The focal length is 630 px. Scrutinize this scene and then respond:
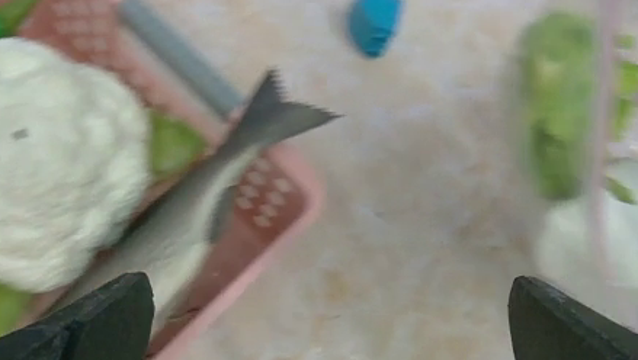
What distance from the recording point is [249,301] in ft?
1.169

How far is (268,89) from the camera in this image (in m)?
0.306

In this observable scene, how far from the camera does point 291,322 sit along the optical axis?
1.173ft

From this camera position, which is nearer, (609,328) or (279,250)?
(609,328)

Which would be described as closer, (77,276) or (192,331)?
(192,331)

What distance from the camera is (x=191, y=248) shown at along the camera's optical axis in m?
0.279

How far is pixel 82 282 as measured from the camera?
29.8cm

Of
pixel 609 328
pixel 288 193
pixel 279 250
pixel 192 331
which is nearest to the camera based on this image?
pixel 609 328

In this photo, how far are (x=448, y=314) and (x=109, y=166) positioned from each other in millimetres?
219

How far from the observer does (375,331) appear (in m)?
0.369

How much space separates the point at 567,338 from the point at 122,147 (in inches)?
9.56

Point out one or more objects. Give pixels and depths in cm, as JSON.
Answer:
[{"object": "pink basket", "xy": [281, 205], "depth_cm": 32.6}, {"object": "white cauliflower", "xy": [22, 161], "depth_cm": 26.7}, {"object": "blue block", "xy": [374, 19], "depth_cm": 42.2}, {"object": "grey fish", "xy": [194, 205], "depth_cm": 28.5}]

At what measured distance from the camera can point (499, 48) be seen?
484 mm

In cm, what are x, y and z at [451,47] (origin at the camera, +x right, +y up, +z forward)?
(9.9, 9.9, 47.3)

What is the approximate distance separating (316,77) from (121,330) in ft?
1.051

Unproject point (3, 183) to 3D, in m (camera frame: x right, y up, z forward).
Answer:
(-0.133, -0.002, 0.266)

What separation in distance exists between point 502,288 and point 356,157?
0.416ft

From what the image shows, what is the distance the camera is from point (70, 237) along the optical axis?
287mm
